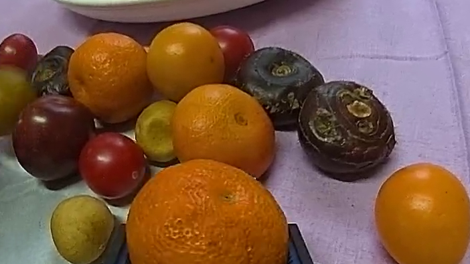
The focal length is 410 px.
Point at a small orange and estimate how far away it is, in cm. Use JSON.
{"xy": [220, 123], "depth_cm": 15.4}
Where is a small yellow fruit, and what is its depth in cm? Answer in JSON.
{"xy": [153, 135], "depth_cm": 17.9}
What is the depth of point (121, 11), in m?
0.240
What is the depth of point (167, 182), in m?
0.108
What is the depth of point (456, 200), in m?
0.115
